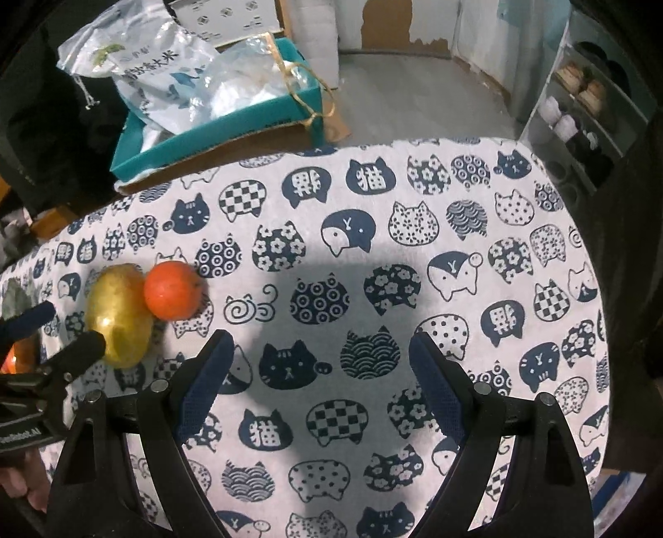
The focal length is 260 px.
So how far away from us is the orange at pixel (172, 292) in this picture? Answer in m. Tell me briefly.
That's 0.150 metres.
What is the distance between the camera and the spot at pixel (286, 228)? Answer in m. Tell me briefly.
Roughly 0.190 metres from the viewpoint.
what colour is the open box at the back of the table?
teal
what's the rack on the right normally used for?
it's normally used for storing shoes.
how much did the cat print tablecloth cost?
can't tell from the photo
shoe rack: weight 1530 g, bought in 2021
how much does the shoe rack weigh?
the shoe rack weighs 1530 g.
